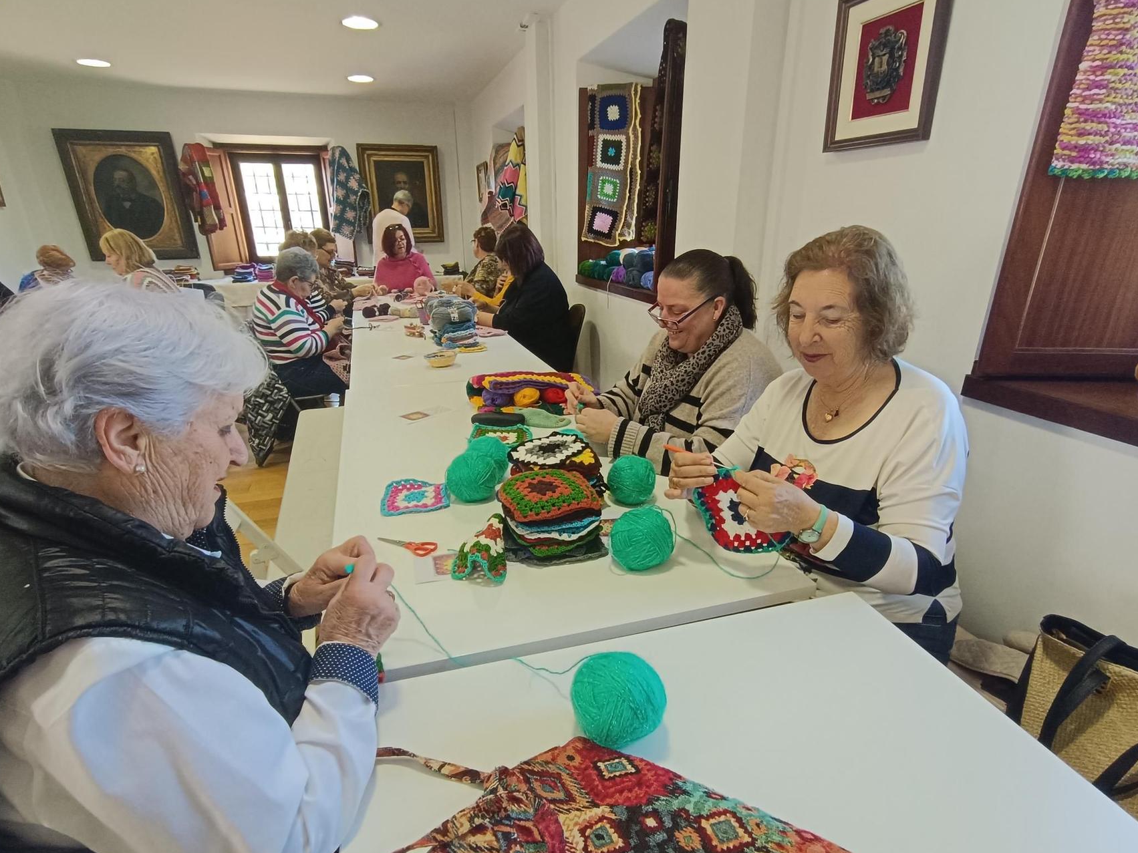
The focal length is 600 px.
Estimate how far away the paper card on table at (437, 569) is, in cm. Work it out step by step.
Opposite edges: (414, 564), (455, 558)
Real size ≈ 8.3 cm
Size in the image = sqrt((455 - 414)^2 + (564 - 558)^2) = 41 px
Distance = focal length * real size / size in the image = 600 * 8.3 / 41 = 121.5 cm
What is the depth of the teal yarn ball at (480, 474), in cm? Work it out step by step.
Opposite edges: (477, 438), (477, 503)
Real size ≈ 15.5 cm
Size in the image = 503 - 438 = 65 px
Distance = focal length * real size / size in the image = 600 * 15.5 / 65 = 143.1 cm
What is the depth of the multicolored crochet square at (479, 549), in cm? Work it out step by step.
Opposite edges: (496, 513), (496, 584)
Real size ≈ 13.6 cm
Size in the image = 584 - 513 = 71 px
Distance = focal length * real size / size in the image = 600 * 13.6 / 71 = 114.9 cm
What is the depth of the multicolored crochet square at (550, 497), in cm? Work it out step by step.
Opposite edges: (501, 506), (600, 495)
Real size ≈ 20.5 cm
Size in the image = sqrt((600 - 501)^2 + (506 - 495)^2) = 100 px
Distance = focal length * real size / size in the image = 600 * 20.5 / 100 = 123.0 cm
